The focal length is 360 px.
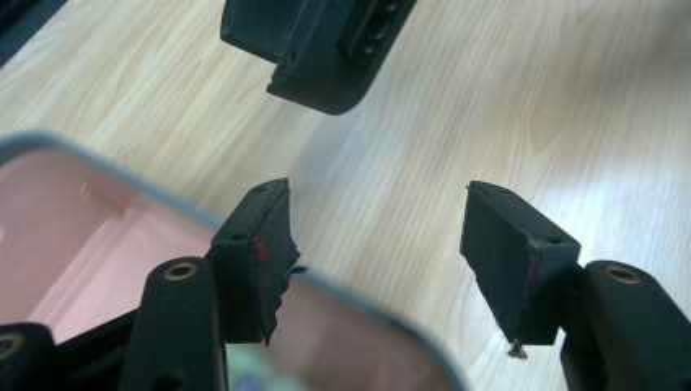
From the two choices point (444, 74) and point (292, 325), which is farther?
point (444, 74)

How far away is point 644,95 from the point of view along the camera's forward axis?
24.7 cm

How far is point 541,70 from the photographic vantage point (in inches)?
10.45

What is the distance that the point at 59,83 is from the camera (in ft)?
1.063

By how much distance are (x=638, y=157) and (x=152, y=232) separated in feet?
1.096

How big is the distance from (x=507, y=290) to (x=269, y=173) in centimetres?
20.5

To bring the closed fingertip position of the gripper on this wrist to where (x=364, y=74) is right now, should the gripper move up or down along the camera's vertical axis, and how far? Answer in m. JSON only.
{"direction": "up", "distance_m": 0.039}

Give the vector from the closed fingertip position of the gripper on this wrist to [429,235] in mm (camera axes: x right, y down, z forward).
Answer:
(44, 18, 114)

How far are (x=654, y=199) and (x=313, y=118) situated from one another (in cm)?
23.3

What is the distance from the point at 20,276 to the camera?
219 millimetres

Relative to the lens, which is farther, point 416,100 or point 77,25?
point 77,25

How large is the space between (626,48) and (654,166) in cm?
10.1

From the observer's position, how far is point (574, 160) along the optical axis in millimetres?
235

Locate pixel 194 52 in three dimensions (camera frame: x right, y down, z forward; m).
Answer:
(-0.136, -0.129, 0.318)

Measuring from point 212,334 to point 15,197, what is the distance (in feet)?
0.734

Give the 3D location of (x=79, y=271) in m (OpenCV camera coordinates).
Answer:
(-0.184, 0.052, 0.243)

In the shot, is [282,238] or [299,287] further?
[299,287]

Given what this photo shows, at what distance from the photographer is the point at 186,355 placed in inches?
1.96

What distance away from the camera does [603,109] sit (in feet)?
0.811

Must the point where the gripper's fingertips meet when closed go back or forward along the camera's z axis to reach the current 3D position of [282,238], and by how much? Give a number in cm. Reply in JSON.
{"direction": "back", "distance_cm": 2.0}

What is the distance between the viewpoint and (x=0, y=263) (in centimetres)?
20.7

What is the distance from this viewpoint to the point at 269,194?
3.70 inches

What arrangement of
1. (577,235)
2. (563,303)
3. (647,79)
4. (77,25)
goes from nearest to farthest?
(563,303)
(577,235)
(647,79)
(77,25)

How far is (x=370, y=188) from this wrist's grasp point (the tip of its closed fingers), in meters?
0.133

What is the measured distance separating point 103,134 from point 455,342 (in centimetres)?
31.2

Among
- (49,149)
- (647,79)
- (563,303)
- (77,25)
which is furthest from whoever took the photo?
(77,25)

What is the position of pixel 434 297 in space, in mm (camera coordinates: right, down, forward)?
(53, 61, 213)
